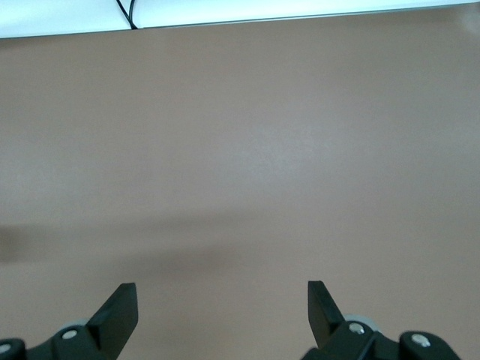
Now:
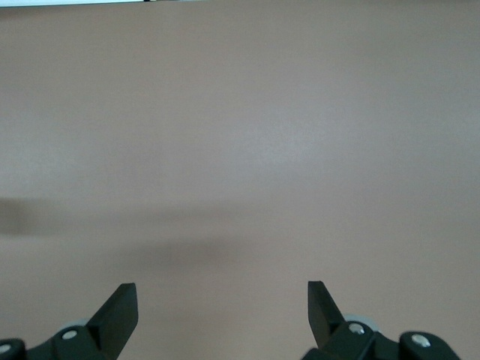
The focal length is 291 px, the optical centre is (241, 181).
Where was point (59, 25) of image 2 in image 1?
[50, 54]
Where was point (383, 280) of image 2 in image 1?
[376, 296]
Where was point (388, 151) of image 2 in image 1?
[375, 167]
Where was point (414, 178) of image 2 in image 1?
[402, 193]
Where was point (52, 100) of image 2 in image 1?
[43, 127]
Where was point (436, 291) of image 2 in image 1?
[429, 306]
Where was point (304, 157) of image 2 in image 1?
[293, 175]
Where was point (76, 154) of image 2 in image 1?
[67, 179]
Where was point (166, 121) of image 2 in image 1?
[156, 144]
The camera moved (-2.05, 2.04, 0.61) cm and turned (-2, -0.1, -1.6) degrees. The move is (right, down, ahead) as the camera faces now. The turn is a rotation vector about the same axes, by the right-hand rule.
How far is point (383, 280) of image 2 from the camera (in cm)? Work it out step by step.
In image 1: (376, 296)
Lens distortion: small
Corrected for the turn = (376, 296) rotated by (2, 0.1, 1.6) degrees = (372, 288)
Parallax in x = 372 - 383 = -11 px
Pixels from centre = 372 - 241 = 131 px
Depth = (focal length * move right - pixels from centre * move ahead) / parallax = (291 * (-2.05) - 131 * 0.61) / (-11) = (-596.55 - 79.91) / (-11) = -676.46 / (-11) = 61.5 cm
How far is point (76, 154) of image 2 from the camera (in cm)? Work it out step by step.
In image 1: (67, 179)
Lens distortion: small
Corrected for the turn = (67, 179) rotated by (2, 0.1, 1.6) degrees = (68, 164)
Parallax in y = 164 - 154 = 10 px
Pixels from centre = 164 - 181 = -17 px
Depth = (focal length * move down - pixels from centre * move ahead) / parallax = (291 * 2.04 - (-17) * 0.61) / 10 = (593.64 - (-10.37)) / 10 = 604.01 / 10 = 60.4 cm
